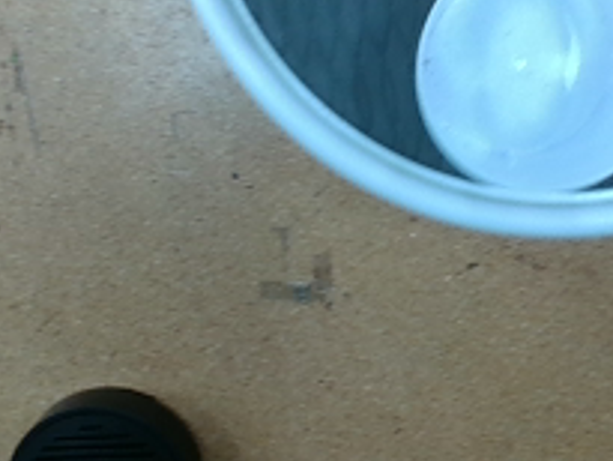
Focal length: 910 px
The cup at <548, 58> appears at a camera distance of 13 in.
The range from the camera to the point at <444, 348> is 22 in.
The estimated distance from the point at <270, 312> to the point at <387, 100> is 10 in.
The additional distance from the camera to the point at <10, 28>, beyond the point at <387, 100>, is 7 in.
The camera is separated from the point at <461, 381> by 22 in.
